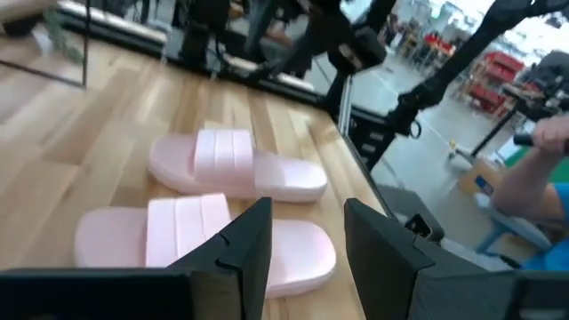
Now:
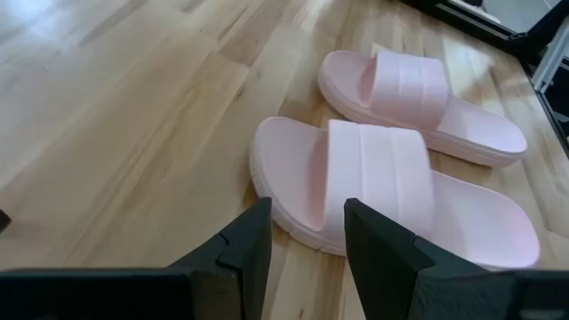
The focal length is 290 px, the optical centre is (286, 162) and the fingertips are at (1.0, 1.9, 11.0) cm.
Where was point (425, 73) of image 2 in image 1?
[235, 143]
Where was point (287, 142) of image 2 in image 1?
[113, 229]
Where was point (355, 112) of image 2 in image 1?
[184, 185]
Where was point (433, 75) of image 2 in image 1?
[242, 144]
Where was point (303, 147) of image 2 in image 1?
[131, 229]
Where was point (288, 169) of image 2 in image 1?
[114, 253]
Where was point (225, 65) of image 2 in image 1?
[49, 168]
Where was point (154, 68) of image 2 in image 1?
out of view
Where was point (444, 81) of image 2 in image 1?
[250, 147]
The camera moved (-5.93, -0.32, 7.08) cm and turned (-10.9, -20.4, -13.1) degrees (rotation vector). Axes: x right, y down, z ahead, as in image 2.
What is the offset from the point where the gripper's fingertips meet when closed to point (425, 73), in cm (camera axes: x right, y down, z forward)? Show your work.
Same point in image 1: (235, 143)
Lens distortion: small
Corrected for the turn = (235, 143) rotated by (10.9, 20.4, 13.1) degrees = (351, 86)
Parallax in x = 351 - 425 = -74 px
Pixels from centre = 351 - 286 = 65 px
Depth = (focal length * move right - pixels from centre * move ahead) / parallax = (290 * (-5.93) - 65 * 7.08) / (-74) = (-1719.7 - 460.2) / (-74) = -2179.9 / (-74) = 29.5 cm
Right of the camera ~ 14.3 cm
Down from the camera ~ -9.2 cm
From the fingertips = (right, down, depth) - fingertips = (14.3, -9.2, 29.5) - (1.0, 1.9, 11.0) = (13.3, -11.1, 18.5) cm
Between the fingers? no
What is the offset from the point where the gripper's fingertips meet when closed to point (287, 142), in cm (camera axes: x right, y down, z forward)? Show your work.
Same point in image 1: (113, 229)
Lens distortion: small
Corrected for the turn = (113, 229) rotated by (10.9, 20.4, 13.1) degrees = (231, 144)
Parallax in x = 231 - 287 = -56 px
Pixels from centre = 231 - 286 = -55 px
Depth = (focal length * move right - pixels from centre * move ahead) / parallax = (290 * (-5.93) - (-55) * 7.08) / (-56) = (-1719.7 - (-389.4)) / (-56) = -1330.3 / (-56) = 23.8 cm
Right of the camera = (x - centre x) * depth / focal length = (287 - 286) * 23.8 / 290 = 0.1 cm
Down from the camera = (y - centre y) * depth / focal length = (142 - 162) * 23.8 / 290 = -1.6 cm
From the fingertips = (right, down, depth) - fingertips = (0.1, -1.6, 23.8) - (1.0, 1.9, 11.0) = (-0.9, -3.5, 12.8) cm
Between the fingers? no
